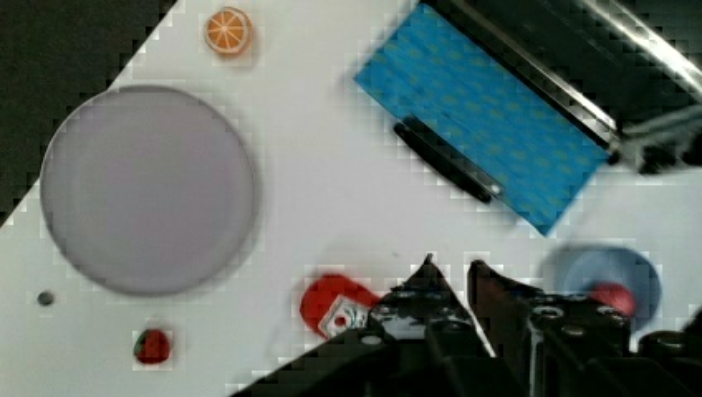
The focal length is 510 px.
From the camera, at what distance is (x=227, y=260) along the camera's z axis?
1.821 ft

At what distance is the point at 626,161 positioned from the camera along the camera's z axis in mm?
563

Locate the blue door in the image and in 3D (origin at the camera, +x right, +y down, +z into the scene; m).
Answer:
(487, 138), at (0.142, -0.062, 0.555)

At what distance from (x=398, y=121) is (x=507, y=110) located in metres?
0.12

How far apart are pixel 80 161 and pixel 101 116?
0.05m

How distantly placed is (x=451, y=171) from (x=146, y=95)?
1.114 feet

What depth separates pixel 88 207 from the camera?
1.812 ft

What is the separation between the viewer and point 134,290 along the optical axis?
1.815 feet

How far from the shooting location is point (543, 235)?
55.7cm

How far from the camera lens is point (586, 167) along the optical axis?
0.56 meters

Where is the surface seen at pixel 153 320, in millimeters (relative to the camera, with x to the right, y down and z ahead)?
(-223, 137, 557)

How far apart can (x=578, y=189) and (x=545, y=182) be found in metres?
0.04

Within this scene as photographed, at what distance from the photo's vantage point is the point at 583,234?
56.3 cm

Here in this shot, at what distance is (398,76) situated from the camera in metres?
0.56

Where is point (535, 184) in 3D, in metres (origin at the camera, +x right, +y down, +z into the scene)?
(0.194, -0.011, 0.555)
